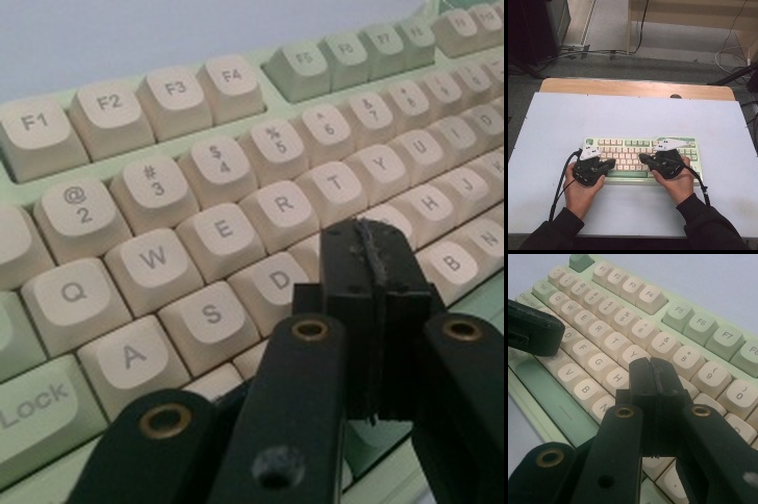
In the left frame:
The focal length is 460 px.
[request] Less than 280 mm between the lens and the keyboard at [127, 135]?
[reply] Yes
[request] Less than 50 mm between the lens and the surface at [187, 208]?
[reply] No
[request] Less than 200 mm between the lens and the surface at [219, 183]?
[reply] Yes
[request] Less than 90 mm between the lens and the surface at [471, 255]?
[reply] No
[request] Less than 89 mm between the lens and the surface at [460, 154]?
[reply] No
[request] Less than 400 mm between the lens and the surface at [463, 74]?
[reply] Yes
